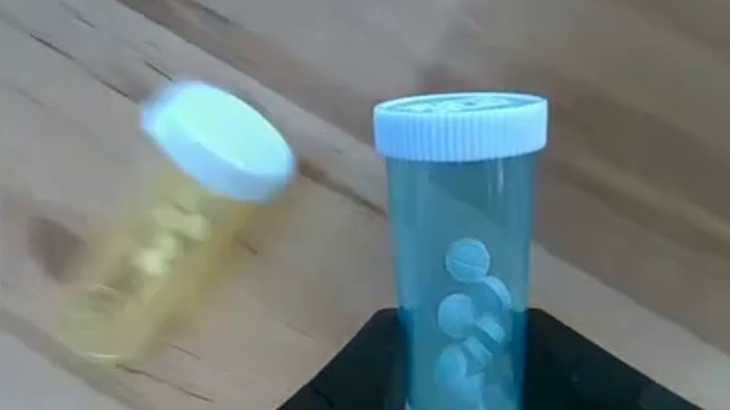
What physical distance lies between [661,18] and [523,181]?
0.04 metres

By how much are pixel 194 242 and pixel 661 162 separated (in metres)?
0.10

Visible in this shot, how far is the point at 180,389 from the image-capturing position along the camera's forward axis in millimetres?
146

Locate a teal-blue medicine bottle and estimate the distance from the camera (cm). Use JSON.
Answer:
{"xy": [460, 272], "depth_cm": 9.0}

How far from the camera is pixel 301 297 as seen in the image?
0.425 feet

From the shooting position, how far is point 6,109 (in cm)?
14.6

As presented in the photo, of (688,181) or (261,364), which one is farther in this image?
(261,364)

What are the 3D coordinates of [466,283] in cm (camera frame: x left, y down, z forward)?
(-1.6, 1.3, 9.1)

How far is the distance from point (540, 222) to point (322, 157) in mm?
46

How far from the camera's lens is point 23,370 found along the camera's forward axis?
0.16 m

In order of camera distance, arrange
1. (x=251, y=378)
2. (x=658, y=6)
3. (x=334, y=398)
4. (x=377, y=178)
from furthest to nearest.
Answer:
(x=251, y=378)
(x=377, y=178)
(x=658, y=6)
(x=334, y=398)

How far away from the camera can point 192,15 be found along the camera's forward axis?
4.91 inches

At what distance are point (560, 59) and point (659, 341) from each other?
5.7cm

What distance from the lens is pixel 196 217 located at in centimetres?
13.4

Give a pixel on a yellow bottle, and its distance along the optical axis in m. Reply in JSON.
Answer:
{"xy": [169, 244], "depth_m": 0.138}

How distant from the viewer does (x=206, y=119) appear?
0.12 meters

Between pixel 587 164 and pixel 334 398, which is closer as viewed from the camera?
pixel 334 398

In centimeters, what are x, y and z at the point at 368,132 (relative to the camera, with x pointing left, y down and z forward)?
(-0.1, -1.4, 11.7)

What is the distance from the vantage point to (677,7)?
0.312 feet
